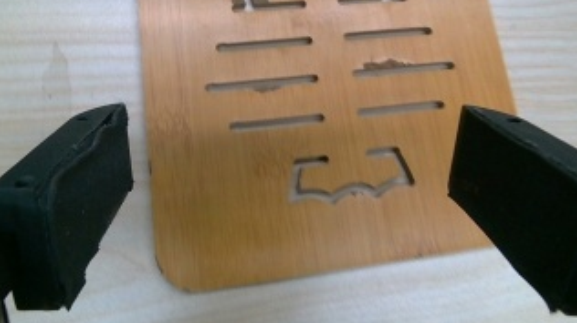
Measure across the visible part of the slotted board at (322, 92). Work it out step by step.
True size ≈ 14.2 cm
Edges: (147, 105), (506, 80)
Size in the image = √((506 − 147)² + (105 − 80)²) = 360 px
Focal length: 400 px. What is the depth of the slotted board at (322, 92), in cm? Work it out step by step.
Depth = focal length × true size ÷ size in the image = 400 × 14.2 ÷ 360 = 15.8 cm
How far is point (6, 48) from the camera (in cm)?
14.5
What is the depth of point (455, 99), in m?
0.156
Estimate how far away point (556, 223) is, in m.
0.066
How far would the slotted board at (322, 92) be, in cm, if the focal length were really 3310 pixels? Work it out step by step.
Depth = focal length × true size ÷ size in the image = 3310 × 14.2 ÷ 360 = 130.6 cm
